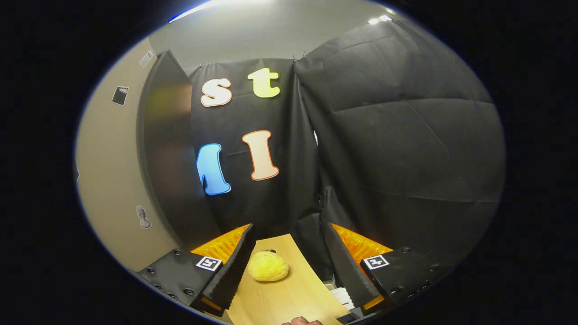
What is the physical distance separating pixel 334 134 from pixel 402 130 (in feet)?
0.998

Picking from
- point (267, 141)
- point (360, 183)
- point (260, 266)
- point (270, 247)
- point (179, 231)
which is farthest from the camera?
point (267, 141)

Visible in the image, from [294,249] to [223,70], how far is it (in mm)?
1198

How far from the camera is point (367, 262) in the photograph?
0.061 metres

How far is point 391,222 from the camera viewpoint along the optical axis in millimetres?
398

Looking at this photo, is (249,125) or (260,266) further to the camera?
(249,125)

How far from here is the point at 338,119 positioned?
1.804 feet

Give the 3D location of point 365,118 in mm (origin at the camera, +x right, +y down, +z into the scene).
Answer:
(270, -192, 439)

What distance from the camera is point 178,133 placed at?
12.21 inches

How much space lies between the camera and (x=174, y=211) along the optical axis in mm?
224

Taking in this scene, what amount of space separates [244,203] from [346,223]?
55.0 centimetres

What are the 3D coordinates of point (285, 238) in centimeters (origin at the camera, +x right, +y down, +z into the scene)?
(-2.6, 44.5, 69.6)

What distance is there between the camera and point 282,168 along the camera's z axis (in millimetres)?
795

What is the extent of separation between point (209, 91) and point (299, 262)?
3.510 feet

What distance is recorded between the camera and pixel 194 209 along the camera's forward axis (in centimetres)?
33.8

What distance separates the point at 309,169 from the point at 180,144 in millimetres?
607

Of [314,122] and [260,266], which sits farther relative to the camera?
[314,122]

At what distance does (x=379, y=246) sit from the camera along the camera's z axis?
3.26 inches

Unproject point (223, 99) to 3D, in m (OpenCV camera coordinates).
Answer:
(-0.371, -0.418, 0.655)

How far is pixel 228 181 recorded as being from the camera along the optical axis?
705mm

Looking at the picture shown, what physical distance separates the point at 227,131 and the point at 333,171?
582mm

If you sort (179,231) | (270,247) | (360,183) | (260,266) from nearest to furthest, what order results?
(179,231) → (260,266) → (360,183) → (270,247)
